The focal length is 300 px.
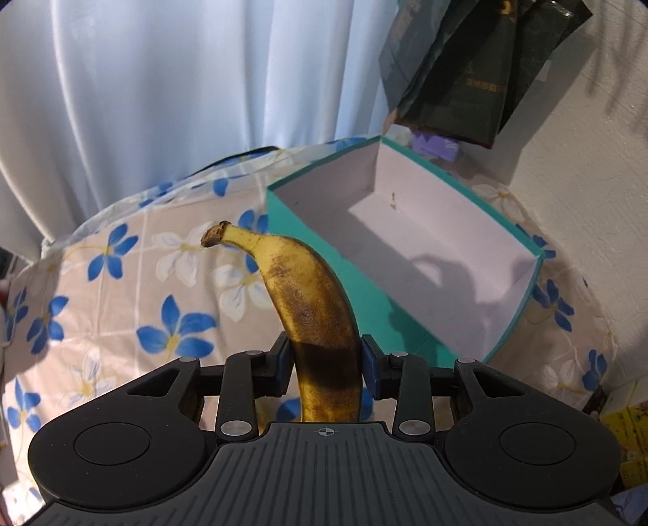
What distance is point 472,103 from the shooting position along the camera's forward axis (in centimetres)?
31.7

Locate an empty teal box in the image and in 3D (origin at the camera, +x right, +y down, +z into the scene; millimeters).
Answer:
(324, 227), at (0, -58, 436)

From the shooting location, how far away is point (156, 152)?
0.454 m

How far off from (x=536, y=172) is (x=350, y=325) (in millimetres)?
551

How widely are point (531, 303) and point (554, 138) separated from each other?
0.299 metres

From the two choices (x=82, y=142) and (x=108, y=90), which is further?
(x=82, y=142)

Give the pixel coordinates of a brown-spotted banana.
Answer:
(312,308)

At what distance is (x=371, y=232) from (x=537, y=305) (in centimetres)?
28.9

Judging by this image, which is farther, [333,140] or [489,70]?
[333,140]

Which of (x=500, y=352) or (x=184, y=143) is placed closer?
(x=500, y=352)

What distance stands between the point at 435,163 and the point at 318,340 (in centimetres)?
54.7

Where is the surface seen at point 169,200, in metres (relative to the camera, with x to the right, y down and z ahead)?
(-0.259, -0.112, 0.452)

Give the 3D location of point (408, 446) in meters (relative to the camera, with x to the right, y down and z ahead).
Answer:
(0.018, 0.038, 0.055)

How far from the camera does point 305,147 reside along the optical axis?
52.6 cm

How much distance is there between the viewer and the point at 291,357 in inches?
4.87

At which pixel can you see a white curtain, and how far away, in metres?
(182, 81), 0.379 metres

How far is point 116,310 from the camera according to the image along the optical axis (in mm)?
335

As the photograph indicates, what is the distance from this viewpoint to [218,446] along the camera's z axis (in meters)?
0.055

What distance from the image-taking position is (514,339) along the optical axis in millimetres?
350

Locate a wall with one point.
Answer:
(587, 162)

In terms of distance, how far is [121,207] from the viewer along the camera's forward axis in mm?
446
